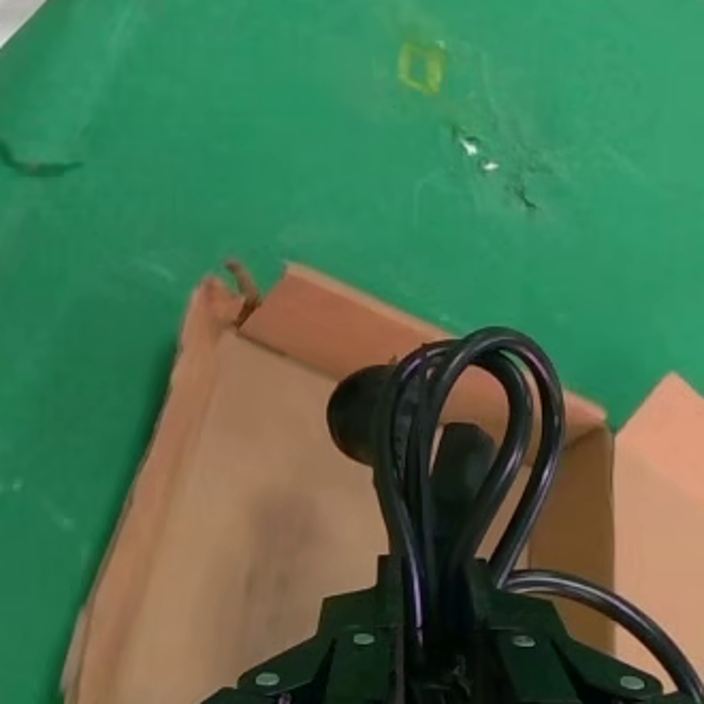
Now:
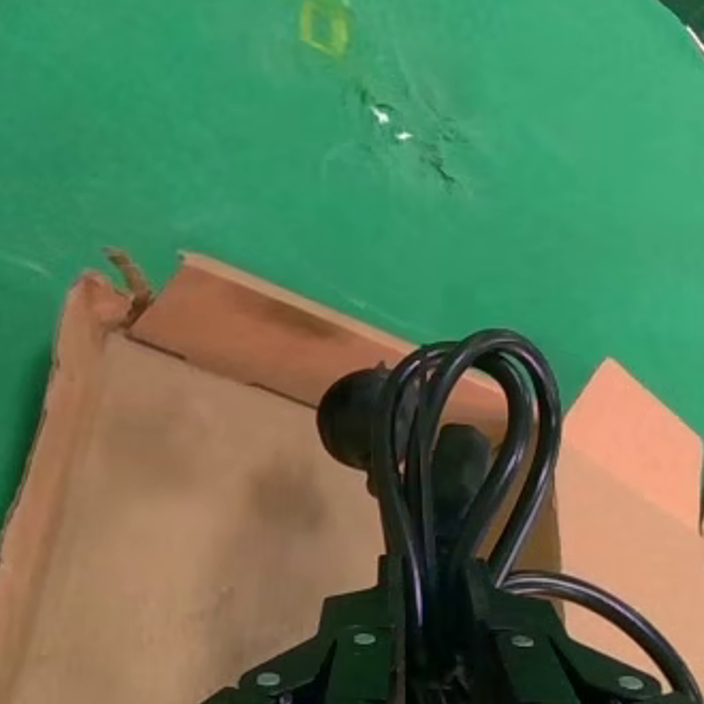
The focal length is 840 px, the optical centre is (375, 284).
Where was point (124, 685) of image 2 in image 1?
[226, 623]
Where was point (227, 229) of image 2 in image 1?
[327, 246]
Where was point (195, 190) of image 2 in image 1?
[300, 212]
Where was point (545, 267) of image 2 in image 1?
[622, 290]
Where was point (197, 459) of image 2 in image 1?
[293, 441]
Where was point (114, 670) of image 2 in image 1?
[218, 609]
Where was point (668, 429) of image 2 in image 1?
out of view
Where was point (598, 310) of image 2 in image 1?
[675, 332]
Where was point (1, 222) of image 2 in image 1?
[140, 236]
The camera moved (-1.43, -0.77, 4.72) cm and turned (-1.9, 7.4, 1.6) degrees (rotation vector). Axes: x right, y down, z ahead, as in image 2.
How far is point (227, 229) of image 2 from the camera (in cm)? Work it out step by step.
Same point in image 1: (327, 246)
Lens distortion: small
Without the rotation = (327, 246) rotated by (1.9, -7.4, -1.6) degrees = (215, 220)
Disparity in x = 215 - 227 = -12 px
Pixels from centre = 215 - 375 = -160 px
Depth = (focal length * move right - pixels from centre * move ahead) / disparity = (840 * (-1.43) - (-160) * 4.72) / (-12) = (-1201.2 - (-755.2)) / (-12) = -446 / (-12) = 37.2 cm
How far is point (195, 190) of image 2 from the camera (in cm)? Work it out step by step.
Same point in image 1: (300, 212)
Lens distortion: small
Without the rotation = (300, 212) rotated by (1.9, -7.4, -1.6) degrees = (186, 186)
Disparity in x = 186 - 195 = -9 px, too small to triangulate
Estimated depth ≈ 37.4 cm
